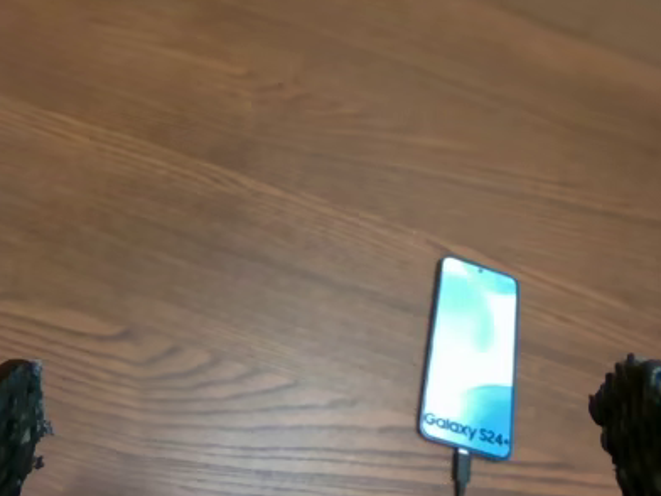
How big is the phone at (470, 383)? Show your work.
True size ≈ 15.3 cm
Edge pixels: (464, 447), (482, 268)
Size in the image = √((482 − 464)² + (447 − 268)²) = 180 px
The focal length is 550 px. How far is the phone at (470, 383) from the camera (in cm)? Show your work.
Distance = focal length × true size ÷ size in the image = 550 × 15.3 ÷ 180 = 46.8 cm
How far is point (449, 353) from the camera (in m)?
0.450
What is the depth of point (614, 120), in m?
0.652
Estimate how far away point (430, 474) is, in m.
0.407
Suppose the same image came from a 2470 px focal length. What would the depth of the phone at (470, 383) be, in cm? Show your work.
Distance = focal length × true size ÷ size in the image = 2470 × 15.3 ÷ 180 = 209.9 cm
